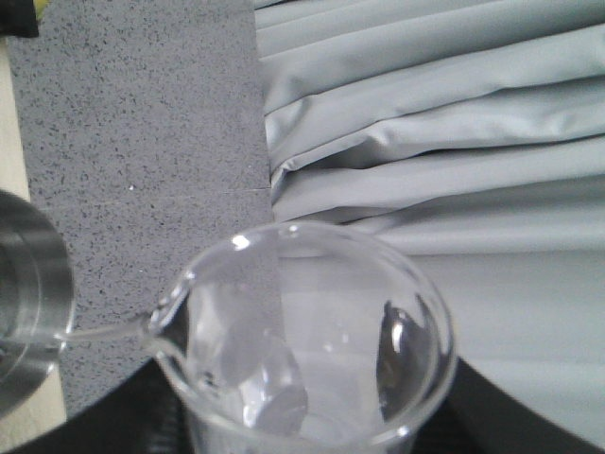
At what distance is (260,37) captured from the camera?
0.532 metres

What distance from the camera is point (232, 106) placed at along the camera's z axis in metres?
0.470

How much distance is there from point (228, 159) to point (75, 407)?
255 millimetres

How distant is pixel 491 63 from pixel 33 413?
443 millimetres

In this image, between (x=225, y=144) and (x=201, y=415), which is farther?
(x=225, y=144)

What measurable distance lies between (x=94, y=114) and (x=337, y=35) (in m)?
0.287

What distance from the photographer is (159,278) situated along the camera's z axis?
1.161 ft

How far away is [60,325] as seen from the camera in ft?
0.353

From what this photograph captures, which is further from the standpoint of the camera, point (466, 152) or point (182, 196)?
point (466, 152)

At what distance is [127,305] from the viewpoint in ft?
1.056

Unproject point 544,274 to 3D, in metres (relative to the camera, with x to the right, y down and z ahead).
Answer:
(0.255, 0.061, 0.497)

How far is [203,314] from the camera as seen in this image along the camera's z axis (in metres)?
0.106

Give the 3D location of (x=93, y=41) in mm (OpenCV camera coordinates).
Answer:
(-139, -115, 306)

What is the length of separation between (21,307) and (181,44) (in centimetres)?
33.7

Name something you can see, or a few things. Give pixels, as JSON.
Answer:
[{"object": "clear glass cup", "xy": [302, 341]}]

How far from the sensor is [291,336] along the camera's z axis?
0.137 meters

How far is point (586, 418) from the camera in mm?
457

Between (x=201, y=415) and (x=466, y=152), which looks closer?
(x=201, y=415)
